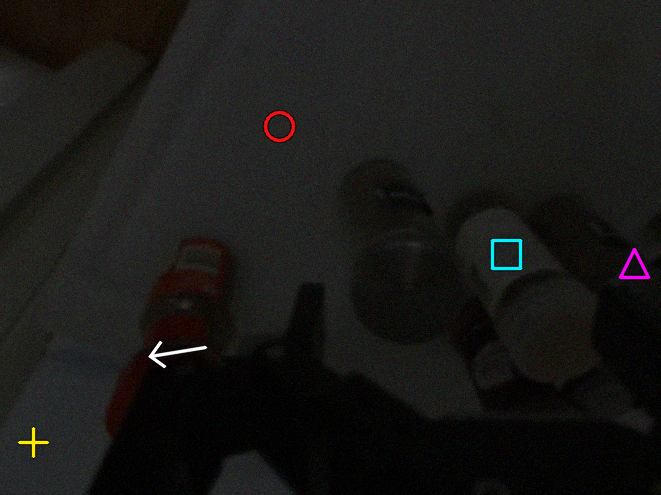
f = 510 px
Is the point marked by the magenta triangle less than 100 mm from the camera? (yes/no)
no
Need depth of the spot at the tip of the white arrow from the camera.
~204 mm
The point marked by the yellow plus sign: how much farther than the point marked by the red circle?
~62 mm
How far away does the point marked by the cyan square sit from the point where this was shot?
~230 mm
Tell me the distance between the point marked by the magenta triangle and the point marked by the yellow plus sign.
~348 mm
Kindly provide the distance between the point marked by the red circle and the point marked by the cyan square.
~126 mm
